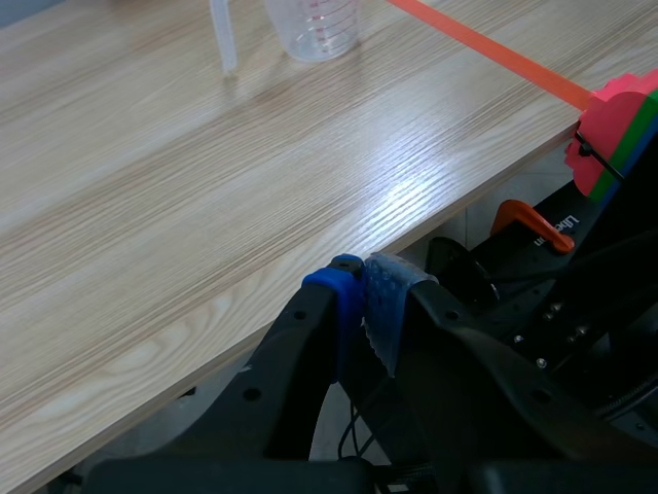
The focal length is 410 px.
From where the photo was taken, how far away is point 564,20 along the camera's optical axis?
0.347 meters

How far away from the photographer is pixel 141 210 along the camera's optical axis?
31.2 centimetres

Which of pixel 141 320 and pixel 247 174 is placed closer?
pixel 141 320

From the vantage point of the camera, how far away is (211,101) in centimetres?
37.1

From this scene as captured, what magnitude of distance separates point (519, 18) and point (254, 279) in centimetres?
33.1

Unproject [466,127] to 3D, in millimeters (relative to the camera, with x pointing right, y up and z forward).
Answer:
(100, 96, 301)

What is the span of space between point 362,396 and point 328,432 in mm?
488

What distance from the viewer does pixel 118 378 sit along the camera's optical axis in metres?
0.242

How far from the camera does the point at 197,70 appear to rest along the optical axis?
40.3 cm

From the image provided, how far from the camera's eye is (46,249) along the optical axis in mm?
307

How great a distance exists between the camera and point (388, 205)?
275mm

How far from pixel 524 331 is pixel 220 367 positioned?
0.322 meters

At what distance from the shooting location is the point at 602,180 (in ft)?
0.953

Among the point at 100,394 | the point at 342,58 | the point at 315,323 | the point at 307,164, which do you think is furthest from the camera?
the point at 342,58

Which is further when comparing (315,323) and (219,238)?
(219,238)

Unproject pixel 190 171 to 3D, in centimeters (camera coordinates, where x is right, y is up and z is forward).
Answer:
(-11.5, 6.8, 32.6)

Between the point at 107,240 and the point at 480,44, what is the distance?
348 millimetres

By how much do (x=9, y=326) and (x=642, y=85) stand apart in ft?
1.432

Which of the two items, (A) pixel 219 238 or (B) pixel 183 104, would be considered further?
(B) pixel 183 104

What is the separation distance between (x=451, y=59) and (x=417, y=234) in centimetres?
17.8

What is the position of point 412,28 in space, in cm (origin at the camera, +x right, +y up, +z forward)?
(7.6, 21.4, 37.8)

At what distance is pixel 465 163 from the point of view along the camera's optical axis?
28.3 centimetres

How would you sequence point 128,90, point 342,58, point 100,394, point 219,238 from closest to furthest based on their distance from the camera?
point 100,394 → point 219,238 → point 342,58 → point 128,90
